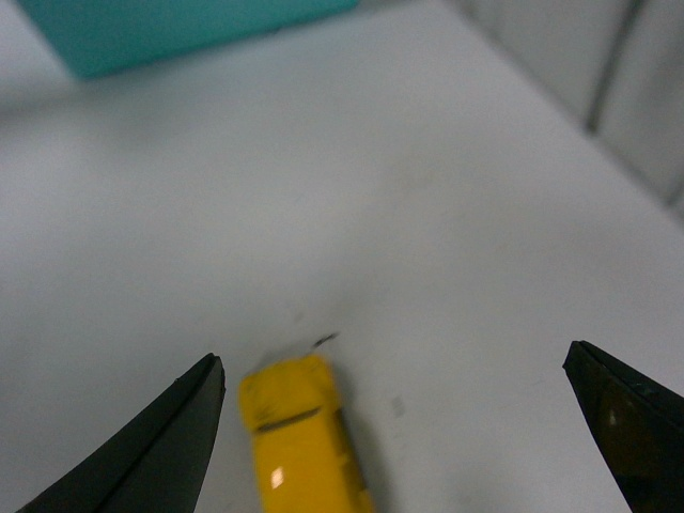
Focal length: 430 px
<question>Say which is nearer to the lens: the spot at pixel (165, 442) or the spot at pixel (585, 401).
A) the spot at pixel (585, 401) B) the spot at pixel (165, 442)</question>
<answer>B)</answer>
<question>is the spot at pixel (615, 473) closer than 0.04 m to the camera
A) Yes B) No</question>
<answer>B)</answer>
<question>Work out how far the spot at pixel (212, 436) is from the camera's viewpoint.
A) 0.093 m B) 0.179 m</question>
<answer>A)</answer>
